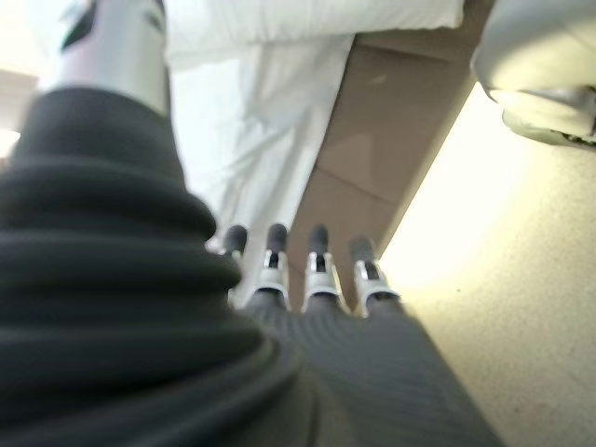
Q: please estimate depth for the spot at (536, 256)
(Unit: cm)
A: 44.5 cm.
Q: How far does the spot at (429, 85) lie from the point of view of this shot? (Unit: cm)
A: 39.9 cm.
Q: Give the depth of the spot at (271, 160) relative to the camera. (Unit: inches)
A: 18.2 in.
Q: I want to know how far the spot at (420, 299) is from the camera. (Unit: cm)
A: 53.8 cm.
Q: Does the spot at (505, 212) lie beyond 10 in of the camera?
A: Yes.
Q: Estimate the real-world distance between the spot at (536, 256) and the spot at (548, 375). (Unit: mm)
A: 171 mm.
